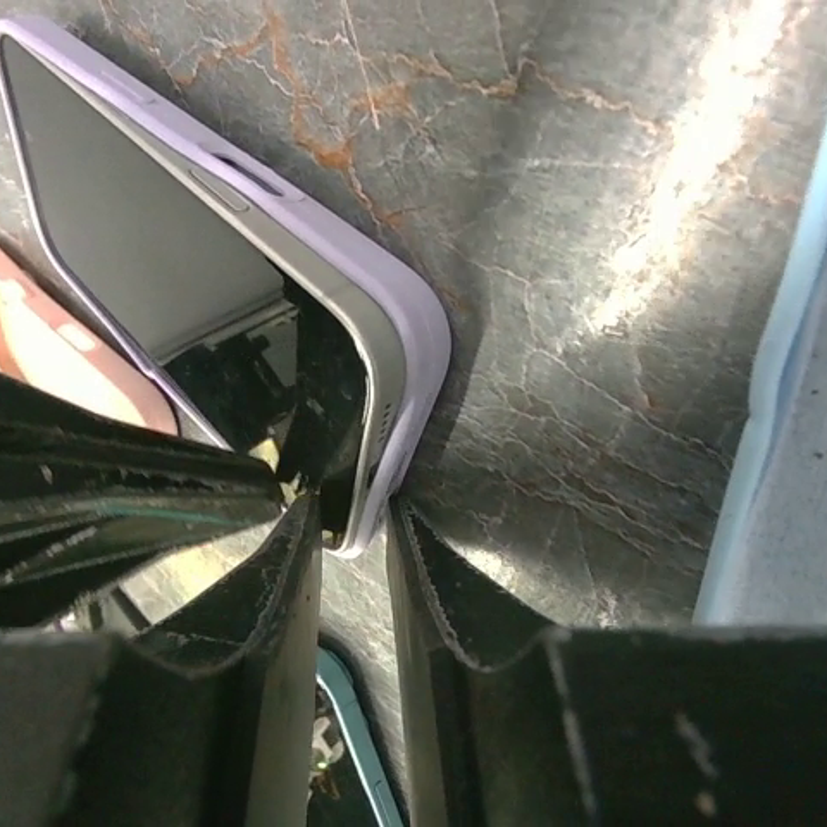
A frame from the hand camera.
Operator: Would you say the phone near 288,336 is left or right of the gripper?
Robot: Horizontally, the phone near 288,336 is offset from the gripper to the left.
